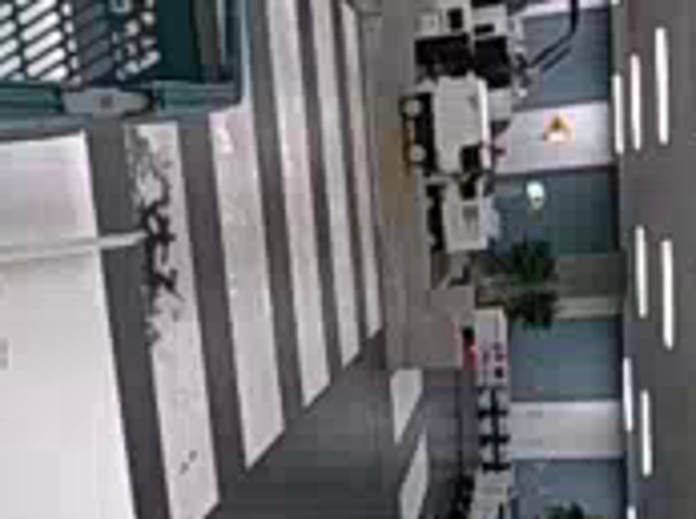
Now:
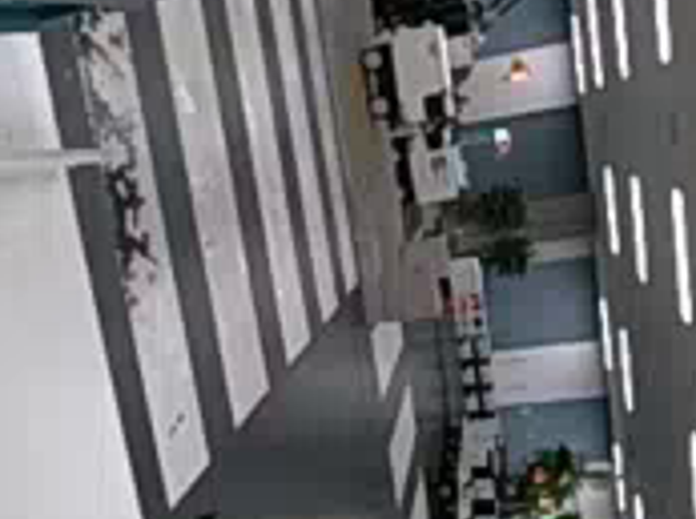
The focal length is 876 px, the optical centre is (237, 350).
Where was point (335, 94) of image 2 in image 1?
[373, 138]
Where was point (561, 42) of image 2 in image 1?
[602, 101]
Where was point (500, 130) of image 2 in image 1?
[535, 185]
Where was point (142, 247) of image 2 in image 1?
[169, 283]
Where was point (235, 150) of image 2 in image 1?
[269, 192]
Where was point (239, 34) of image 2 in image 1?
[282, 77]
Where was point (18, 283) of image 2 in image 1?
[42, 361]
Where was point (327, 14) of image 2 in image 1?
[371, 60]
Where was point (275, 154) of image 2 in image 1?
[308, 196]
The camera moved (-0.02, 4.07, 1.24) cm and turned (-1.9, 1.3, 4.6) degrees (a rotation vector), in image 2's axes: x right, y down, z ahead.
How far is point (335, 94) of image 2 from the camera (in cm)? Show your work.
In image 1: (373, 138)
Lens distortion: small
Corrected for the turn = (373, 138) rotated by (1.9, -1.3, -4.6) degrees = (335, 98)
Disparity in y = 98 - 94 = 4 px, too small to triangulate
Depth by eye ≈ 646.3 cm
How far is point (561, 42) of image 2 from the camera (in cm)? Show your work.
In image 1: (602, 101)
Lens distortion: small
Corrected for the turn = (602, 101) rotated by (1.9, -1.3, -4.6) degrees = (560, 44)
Disparity in y = 44 - 42 = 2 px, too small to triangulate
Depth by eye ≈ 1208.7 cm
